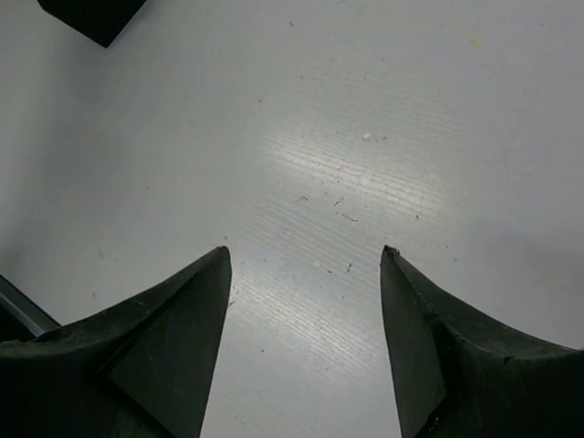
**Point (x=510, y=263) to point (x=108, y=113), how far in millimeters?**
About 422 mm.

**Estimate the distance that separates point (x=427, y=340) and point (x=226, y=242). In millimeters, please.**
About 311 mm.

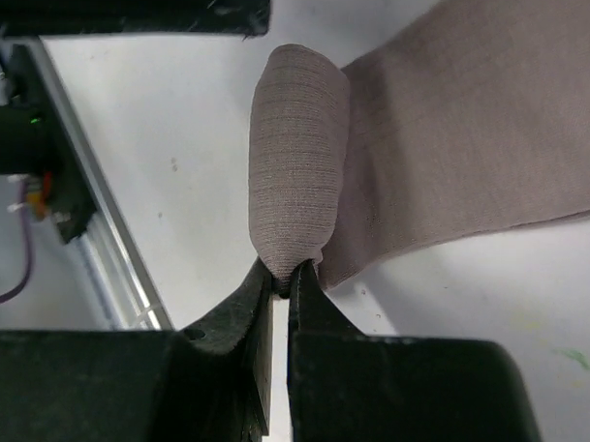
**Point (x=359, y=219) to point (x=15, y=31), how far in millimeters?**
About 129 mm.

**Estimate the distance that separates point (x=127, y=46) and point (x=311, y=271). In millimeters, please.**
About 234 mm.

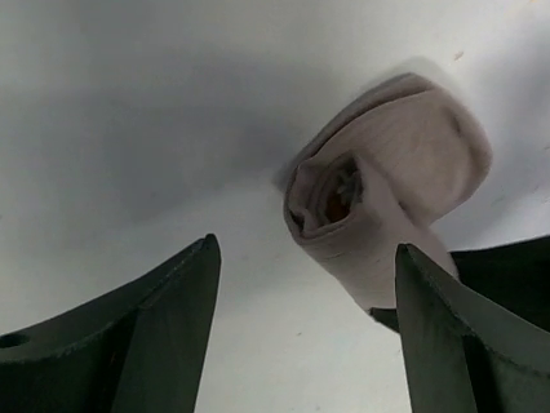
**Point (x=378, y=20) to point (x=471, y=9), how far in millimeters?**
About 45 mm.

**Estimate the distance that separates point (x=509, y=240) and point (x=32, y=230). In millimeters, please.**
About 256 mm.

